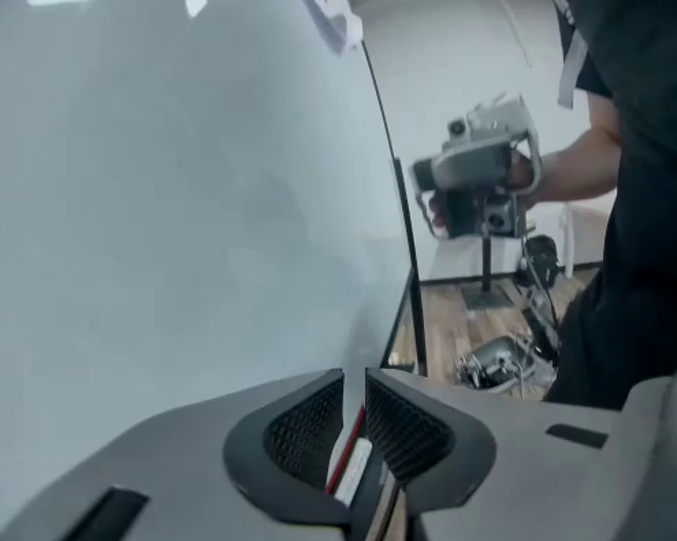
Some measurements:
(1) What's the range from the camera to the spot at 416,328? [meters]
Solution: Around 0.709 m.
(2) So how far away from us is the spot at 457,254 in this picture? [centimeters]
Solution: It's 169.1 cm away.
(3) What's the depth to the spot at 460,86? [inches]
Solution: Estimated at 49.3 in.
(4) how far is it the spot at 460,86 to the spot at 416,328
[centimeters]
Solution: Best guess: 203.4 cm.
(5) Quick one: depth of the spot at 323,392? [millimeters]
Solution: The depth is 87 mm.
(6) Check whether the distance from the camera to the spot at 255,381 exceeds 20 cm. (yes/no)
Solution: No
